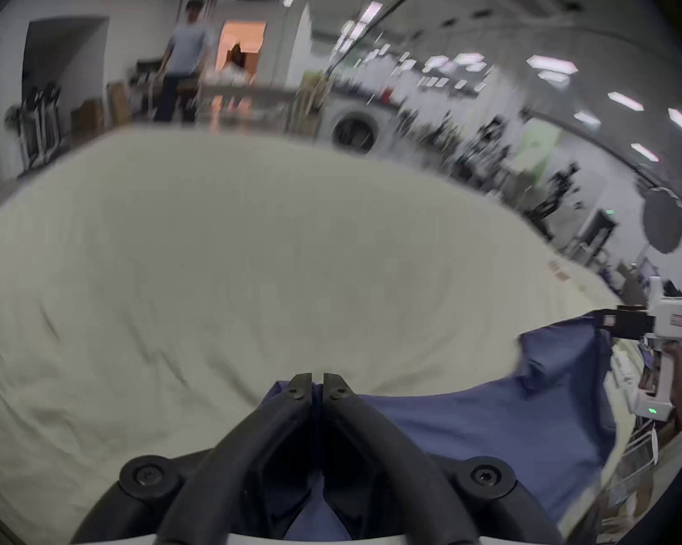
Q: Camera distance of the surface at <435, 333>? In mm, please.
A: It's 289 mm away.
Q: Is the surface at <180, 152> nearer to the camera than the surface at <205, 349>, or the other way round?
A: The surface at <205, 349> is closer to the camera.
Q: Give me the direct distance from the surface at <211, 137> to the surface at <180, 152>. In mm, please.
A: The distance is about 186 mm.
